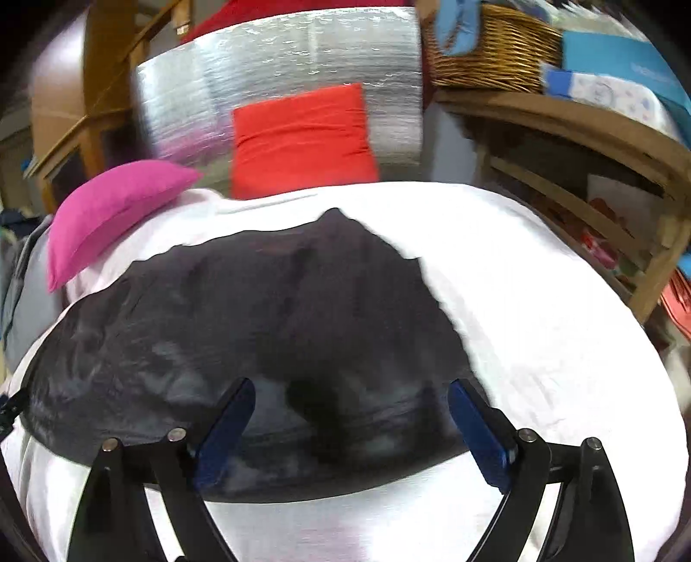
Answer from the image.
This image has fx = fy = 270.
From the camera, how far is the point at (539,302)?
0.251 m.
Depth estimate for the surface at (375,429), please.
0.128 m.
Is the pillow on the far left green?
No, the pillow on the far left is pink.
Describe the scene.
A dark cloth is spread on a white-covered bed, with pink and red pillows behind it and a shiny silvery panel at the back. A wooden stand on the right holds a wicker basket and other items. Two black gripper fingers with blue pads reach in from the bottom.
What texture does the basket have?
Woven wicker
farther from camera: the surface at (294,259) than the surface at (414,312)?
Yes.
